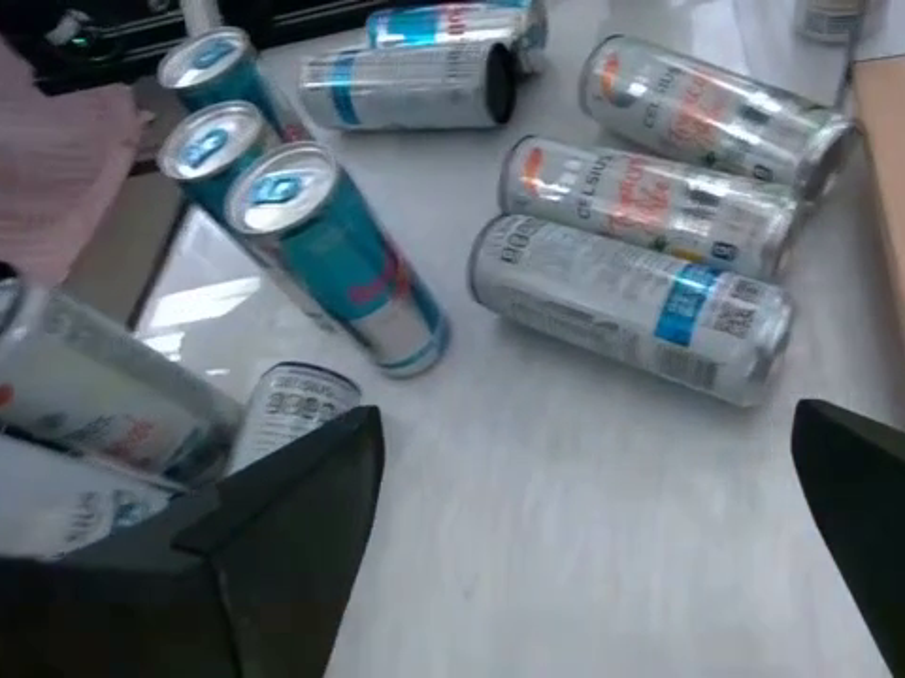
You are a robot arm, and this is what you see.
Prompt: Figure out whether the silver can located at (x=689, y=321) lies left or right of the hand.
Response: Right for the silver can located at (x=689, y=321).

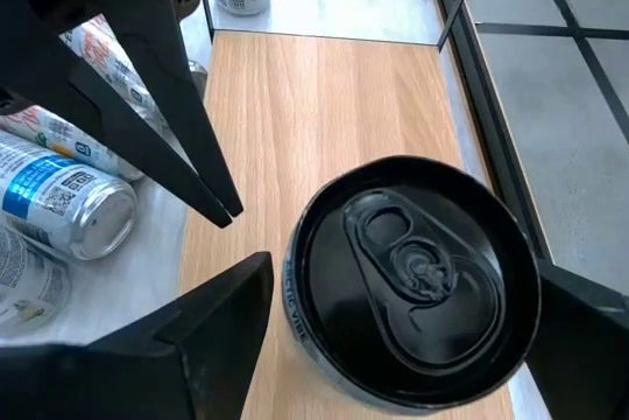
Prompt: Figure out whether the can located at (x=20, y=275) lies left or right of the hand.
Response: Left for the can located at (x=20, y=275).

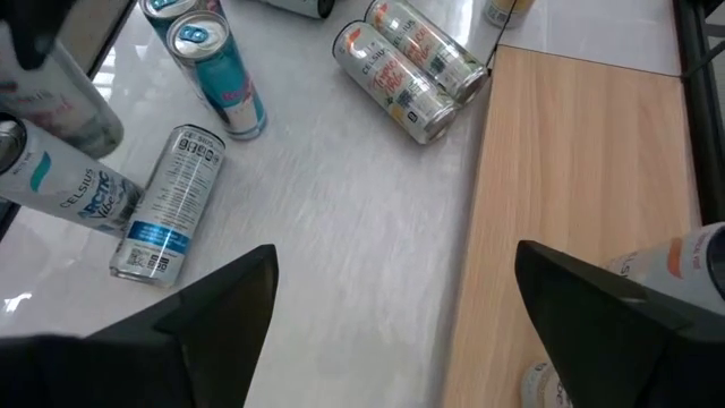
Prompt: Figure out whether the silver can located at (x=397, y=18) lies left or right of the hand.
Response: Right for the silver can located at (x=397, y=18).

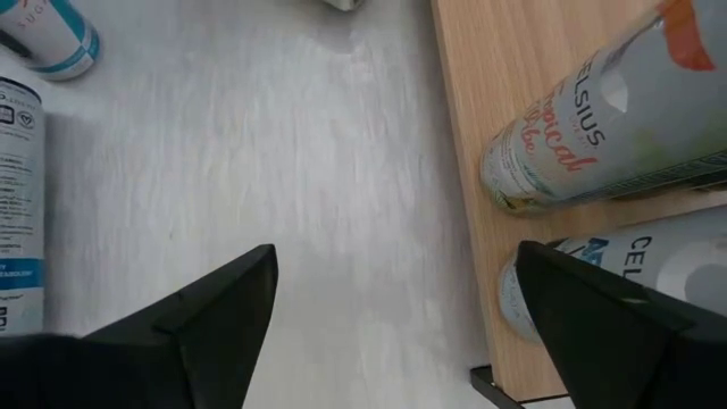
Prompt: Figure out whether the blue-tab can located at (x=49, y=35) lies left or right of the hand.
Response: Left for the blue-tab can located at (x=49, y=35).

